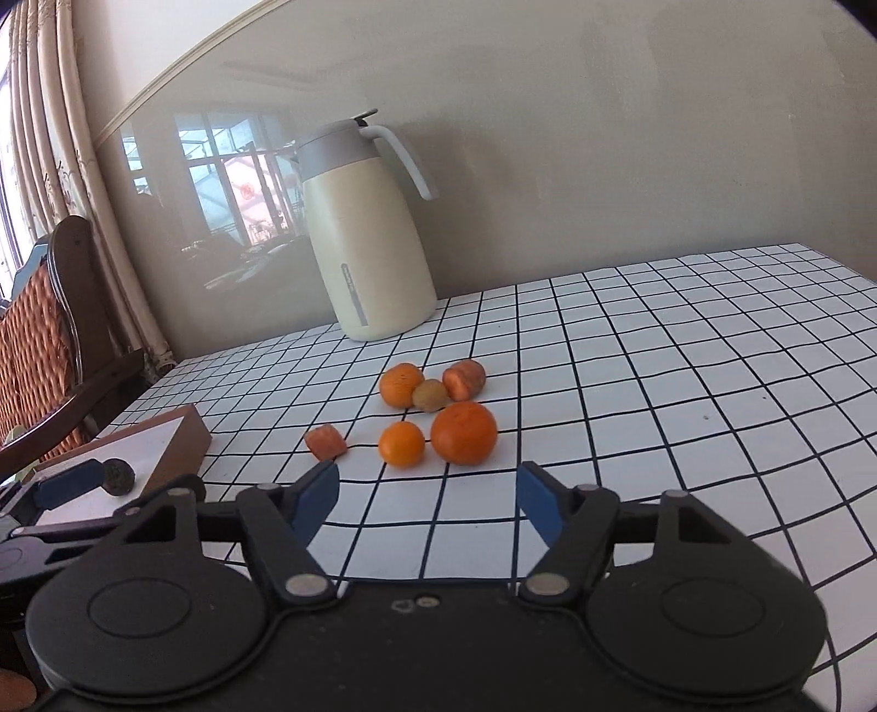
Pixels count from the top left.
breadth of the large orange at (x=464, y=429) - 41 mm
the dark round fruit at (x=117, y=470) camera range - 317 mm
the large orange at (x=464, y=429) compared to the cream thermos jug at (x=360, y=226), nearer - the large orange
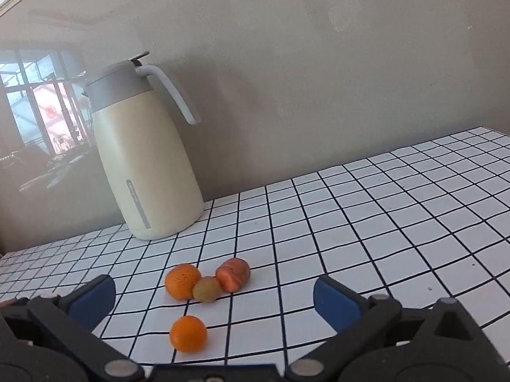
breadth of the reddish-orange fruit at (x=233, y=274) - 33 mm
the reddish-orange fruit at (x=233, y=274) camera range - 293 mm
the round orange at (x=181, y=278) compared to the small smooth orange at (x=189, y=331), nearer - the small smooth orange
